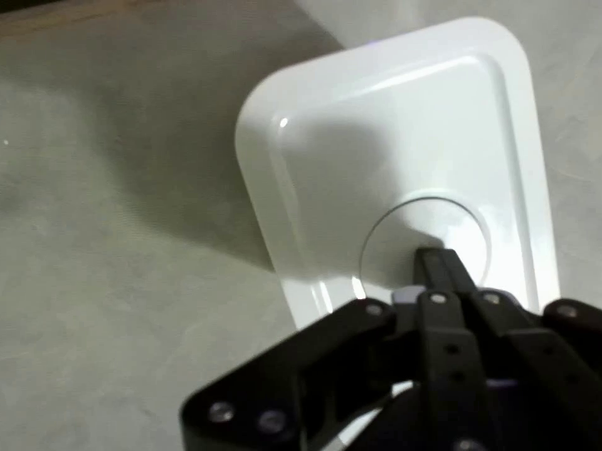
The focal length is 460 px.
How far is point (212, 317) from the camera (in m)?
0.33
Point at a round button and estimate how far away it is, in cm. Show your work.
Pixel: (428, 223)
Opposite edges: (361, 255), (483, 235)
Apparent size = √((483 - 361)² + (255 - 235)²) = 124 px
True size ≈ 4.9 cm
Depth = focal length × true size / apparent size = 460 × 4.9 / 124 = 18.2 cm
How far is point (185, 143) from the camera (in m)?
0.29
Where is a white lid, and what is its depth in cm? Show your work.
Pixel: (389, 126)
Opposite edges: (251, 199), (543, 158)
Apparent size = √((543 - 251)² + (199 - 158)²) = 295 px
True size ≈ 11.1 cm
Depth = focal length × true size / apparent size = 460 × 11.1 / 295 = 17.3 cm
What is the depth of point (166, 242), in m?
0.31
